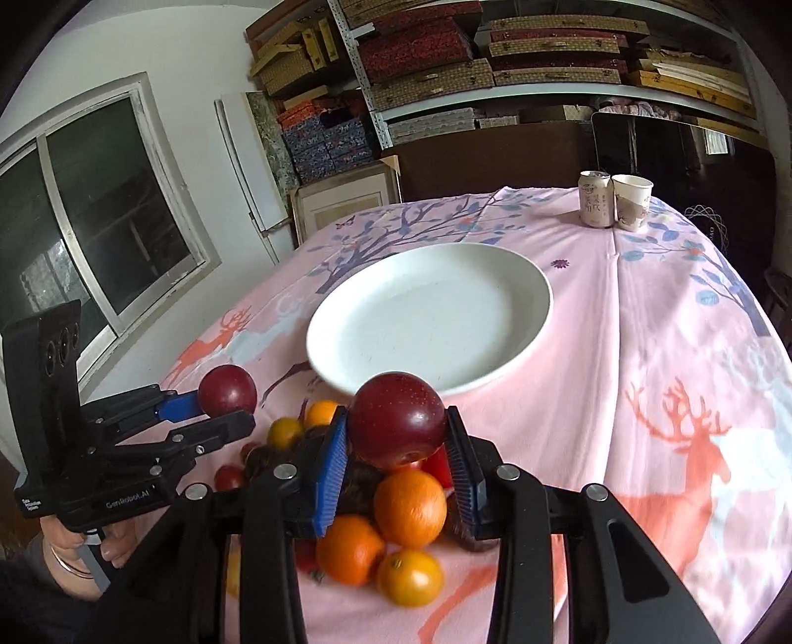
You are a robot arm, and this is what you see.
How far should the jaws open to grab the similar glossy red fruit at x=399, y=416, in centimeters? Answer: 3.7 cm
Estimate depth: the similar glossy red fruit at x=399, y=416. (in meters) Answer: 0.103 m
